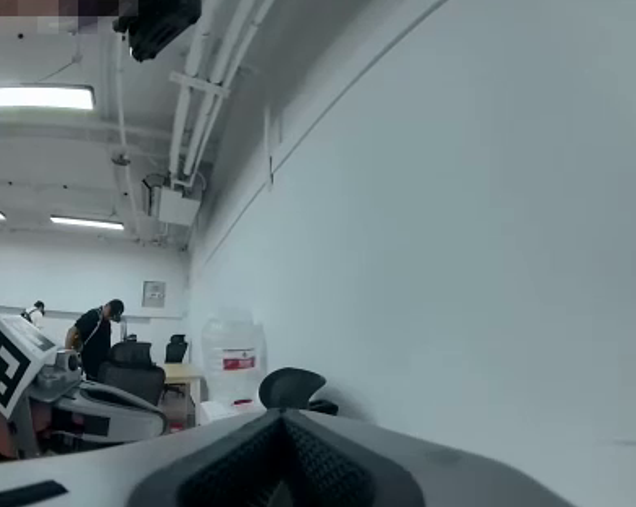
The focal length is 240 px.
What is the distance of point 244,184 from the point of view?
1.83 m

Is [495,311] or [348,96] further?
[348,96]

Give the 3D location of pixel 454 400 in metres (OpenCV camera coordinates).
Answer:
(0.290, 0.287, 0.424)

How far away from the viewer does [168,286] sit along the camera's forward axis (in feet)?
14.81

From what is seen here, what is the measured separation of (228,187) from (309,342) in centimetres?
190.8

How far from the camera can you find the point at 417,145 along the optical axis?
2.028 ft

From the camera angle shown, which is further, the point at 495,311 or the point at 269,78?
the point at 269,78

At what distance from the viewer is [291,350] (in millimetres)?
969

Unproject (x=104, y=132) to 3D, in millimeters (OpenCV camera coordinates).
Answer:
(-2396, -1541, 2165)

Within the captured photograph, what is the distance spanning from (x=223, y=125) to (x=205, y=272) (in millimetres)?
1772

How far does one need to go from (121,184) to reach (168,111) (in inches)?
65.01

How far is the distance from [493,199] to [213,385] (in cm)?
131.7

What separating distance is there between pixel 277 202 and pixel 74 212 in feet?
15.04

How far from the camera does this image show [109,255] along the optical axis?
397.7cm

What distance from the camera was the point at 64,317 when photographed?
328.4 centimetres

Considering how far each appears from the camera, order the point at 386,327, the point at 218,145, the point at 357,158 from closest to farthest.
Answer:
the point at 386,327
the point at 357,158
the point at 218,145

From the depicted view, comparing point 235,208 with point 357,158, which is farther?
point 235,208

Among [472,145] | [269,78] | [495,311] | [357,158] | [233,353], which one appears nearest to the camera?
[495,311]

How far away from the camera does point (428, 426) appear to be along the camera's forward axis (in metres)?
0.45

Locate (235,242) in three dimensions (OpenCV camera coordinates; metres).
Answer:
(-0.652, -0.095, 1.887)

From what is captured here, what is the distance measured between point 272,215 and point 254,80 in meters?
1.56

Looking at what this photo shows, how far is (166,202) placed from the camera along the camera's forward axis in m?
2.73

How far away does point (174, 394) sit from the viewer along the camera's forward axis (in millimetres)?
3399
